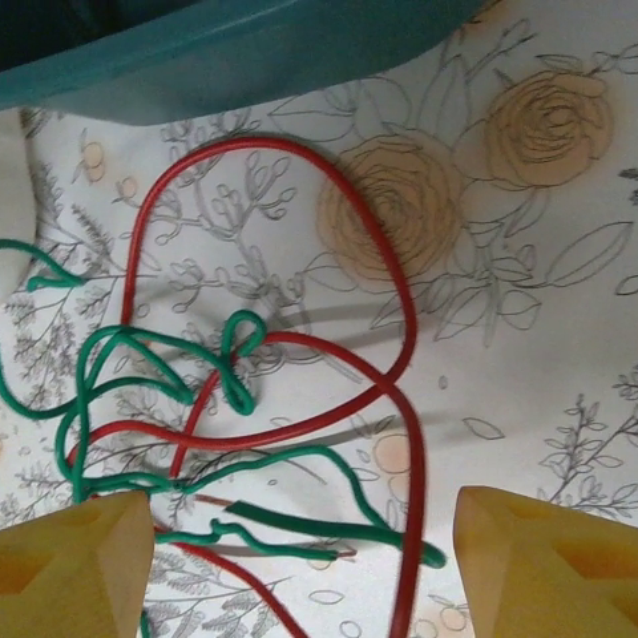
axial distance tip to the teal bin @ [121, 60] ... 28 millimeters
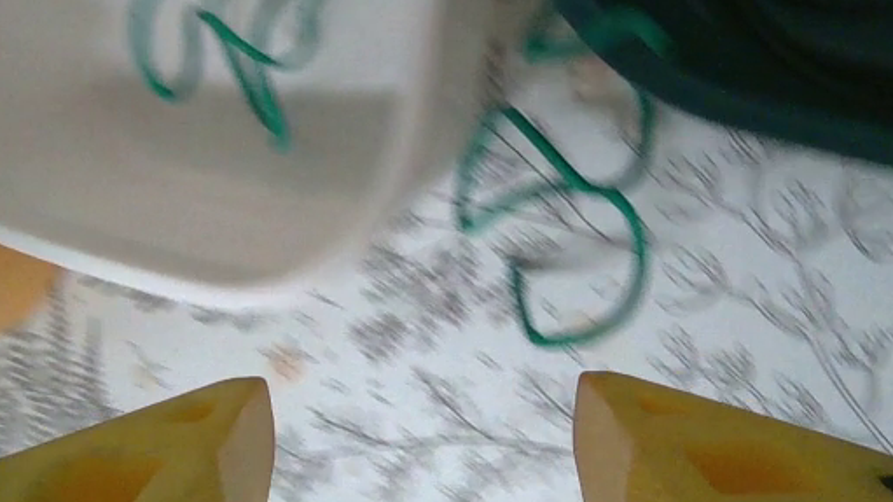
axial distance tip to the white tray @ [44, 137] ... 122 millimeters
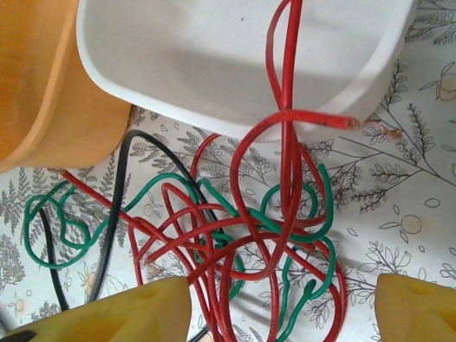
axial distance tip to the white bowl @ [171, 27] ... 161 millimeters
